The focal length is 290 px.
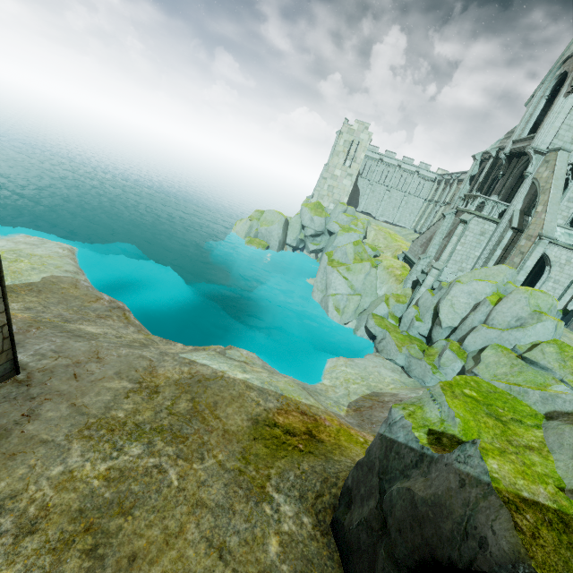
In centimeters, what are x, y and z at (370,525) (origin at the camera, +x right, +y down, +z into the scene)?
(160, 457, 549)

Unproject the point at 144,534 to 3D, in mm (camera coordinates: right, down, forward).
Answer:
(-2931, 5113, 5918)

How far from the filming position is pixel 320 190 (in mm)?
46469

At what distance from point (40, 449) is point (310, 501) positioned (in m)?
6.57

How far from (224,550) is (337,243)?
4012 cm

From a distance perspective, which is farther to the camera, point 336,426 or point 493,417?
point 336,426

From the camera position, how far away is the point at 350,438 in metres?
10.1

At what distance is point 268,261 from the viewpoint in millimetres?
44844

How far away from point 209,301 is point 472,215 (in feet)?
80.8

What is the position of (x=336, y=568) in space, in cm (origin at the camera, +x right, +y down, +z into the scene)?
(110, 625, 634)

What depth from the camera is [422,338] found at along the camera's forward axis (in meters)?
23.9

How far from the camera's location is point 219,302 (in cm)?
3077

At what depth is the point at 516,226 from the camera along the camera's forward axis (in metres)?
22.6

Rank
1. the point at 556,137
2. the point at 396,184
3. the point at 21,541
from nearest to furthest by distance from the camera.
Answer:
the point at 21,541
the point at 556,137
the point at 396,184

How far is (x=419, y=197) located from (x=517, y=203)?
36.6 metres

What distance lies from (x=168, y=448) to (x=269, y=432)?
298cm

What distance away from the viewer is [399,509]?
15.1ft

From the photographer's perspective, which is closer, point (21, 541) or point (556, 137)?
point (21, 541)

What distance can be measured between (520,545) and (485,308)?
1891cm

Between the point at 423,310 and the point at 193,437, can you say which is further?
the point at 423,310

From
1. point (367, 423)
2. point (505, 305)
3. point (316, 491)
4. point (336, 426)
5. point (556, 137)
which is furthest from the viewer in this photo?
point (556, 137)

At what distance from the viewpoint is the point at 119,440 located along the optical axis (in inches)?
290

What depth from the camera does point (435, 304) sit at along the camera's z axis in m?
23.2
